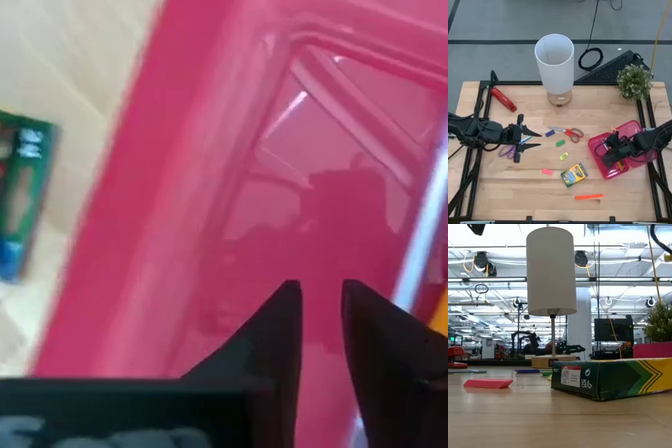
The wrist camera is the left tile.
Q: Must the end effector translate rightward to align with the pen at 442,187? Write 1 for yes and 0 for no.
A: 1
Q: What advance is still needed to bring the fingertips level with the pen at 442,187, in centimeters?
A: 2.7 centimeters.
